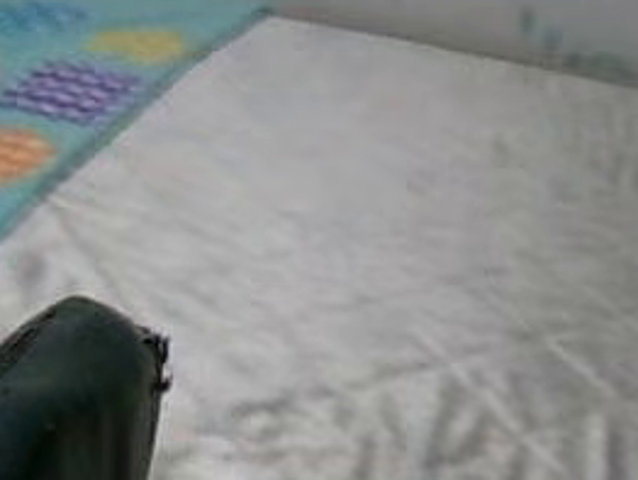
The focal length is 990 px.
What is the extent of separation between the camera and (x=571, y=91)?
51.54 inches

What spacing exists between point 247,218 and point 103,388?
2.844 feet

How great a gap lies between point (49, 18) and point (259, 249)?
581mm

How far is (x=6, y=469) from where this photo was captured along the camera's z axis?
2.70 inches

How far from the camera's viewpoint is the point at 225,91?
119.8cm

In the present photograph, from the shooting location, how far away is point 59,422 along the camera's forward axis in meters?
0.075

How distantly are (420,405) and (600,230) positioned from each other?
1.173ft

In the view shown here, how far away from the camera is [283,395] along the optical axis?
2.394ft

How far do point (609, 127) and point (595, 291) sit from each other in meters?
0.395

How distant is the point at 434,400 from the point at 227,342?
0.548ft

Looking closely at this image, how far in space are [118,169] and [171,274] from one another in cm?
19.6

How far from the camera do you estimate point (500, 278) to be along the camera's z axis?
35.14 inches

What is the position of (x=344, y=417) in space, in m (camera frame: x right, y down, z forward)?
(0.018, 0.128, 0.712)

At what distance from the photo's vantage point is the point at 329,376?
0.751 m

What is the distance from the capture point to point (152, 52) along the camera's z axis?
1.267 m

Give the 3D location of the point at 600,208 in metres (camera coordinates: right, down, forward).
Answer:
(0.294, -0.033, 1.031)

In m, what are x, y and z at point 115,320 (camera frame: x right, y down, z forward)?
(-0.018, 0.007, 0.092)

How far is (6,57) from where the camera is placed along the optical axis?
1205 mm
